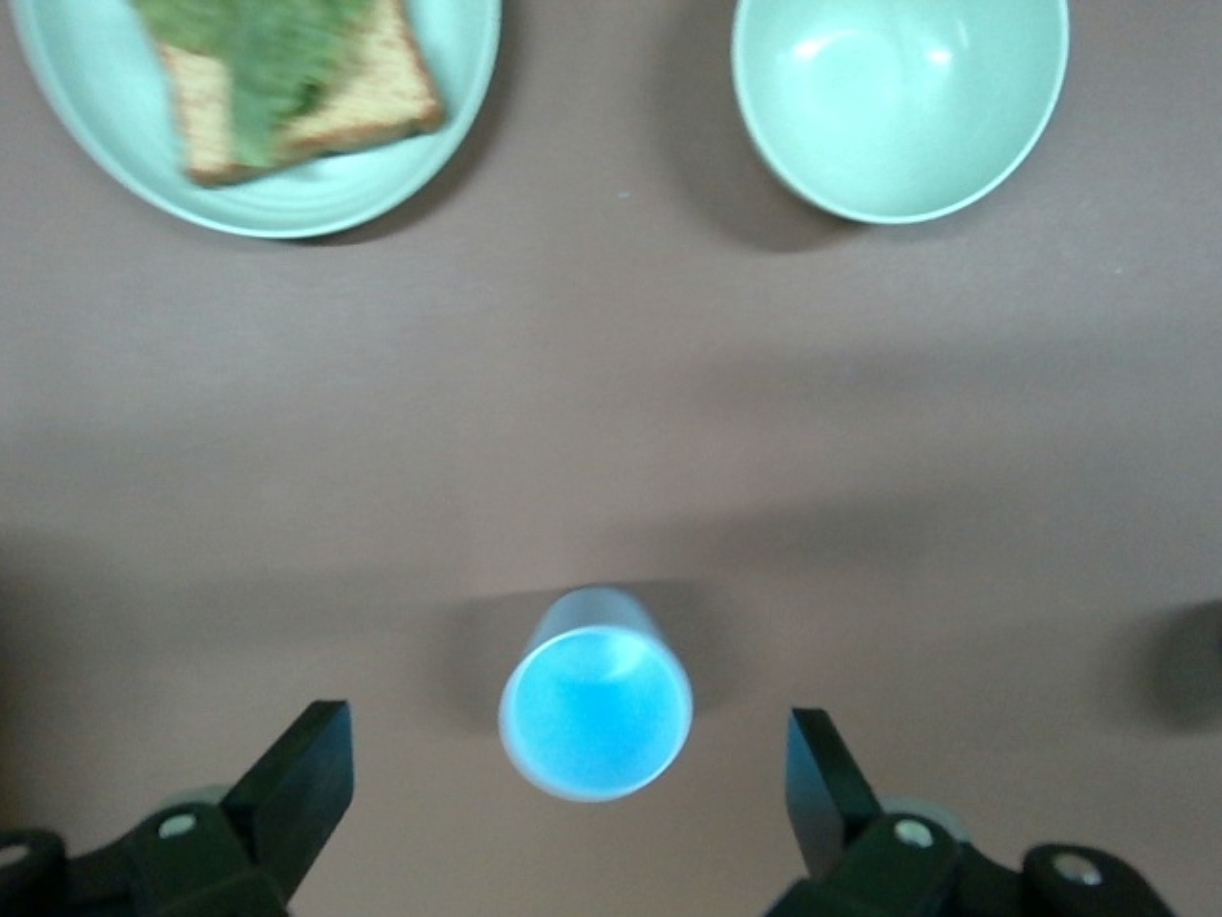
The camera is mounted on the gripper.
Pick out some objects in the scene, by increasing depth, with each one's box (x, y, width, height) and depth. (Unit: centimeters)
green lettuce leaf: [134, 0, 236, 166], 30.0 cm
bread slice: [157, 0, 288, 185], 32.0 cm
mint green plate: [11, 0, 491, 239], 32.3 cm
mint green plate: [731, 0, 338, 224], 33.9 cm
blue plastic cup: [500, 586, 193, 216], 37.4 cm

